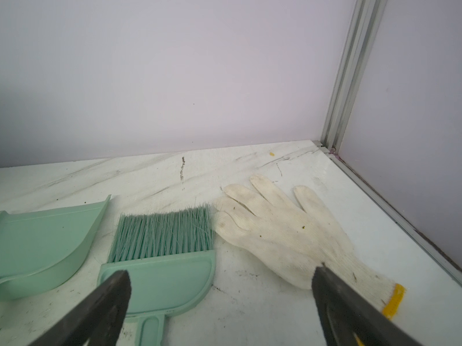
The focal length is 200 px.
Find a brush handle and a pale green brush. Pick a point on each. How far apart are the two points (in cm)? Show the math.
Brush handle: at (152, 323), depth ≈ 17.3 cm
Pale green brush: at (161, 248), depth ≈ 22.8 cm
Gap in the image plane ≈ 4.2 cm
Depth gap = 22.8 - 17.3 = 5.5 cm
Total distance = sqrt(gap in the image plane^2 + depth gap^2) = sqrt(4.2^2 + 5.5^2) = 6.9 cm
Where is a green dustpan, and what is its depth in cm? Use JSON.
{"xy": [24, 253], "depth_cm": 23.1}
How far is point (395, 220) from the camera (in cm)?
25.1
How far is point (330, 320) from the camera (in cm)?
8.2
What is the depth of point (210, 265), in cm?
21.1
